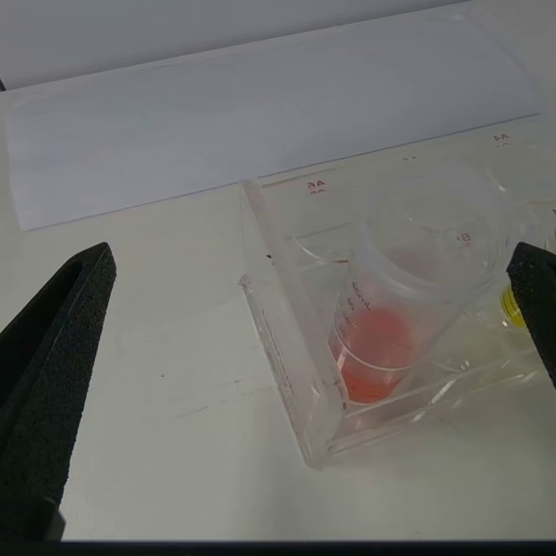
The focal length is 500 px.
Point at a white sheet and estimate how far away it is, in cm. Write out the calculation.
Position in the image: (245, 131)
Edge pixels: (8, 164), (505, 52)
Size in pixels = √((505 − 8)² + (164 − 52)²) = 509 px
Real size ≈ 30.8 cm
Distance = focal length × real size ÷ size in pixels = 500 × 30.8 ÷ 509 = 30.3 cm
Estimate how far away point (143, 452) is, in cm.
19.3
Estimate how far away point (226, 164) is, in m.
0.268
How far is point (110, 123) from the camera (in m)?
0.279
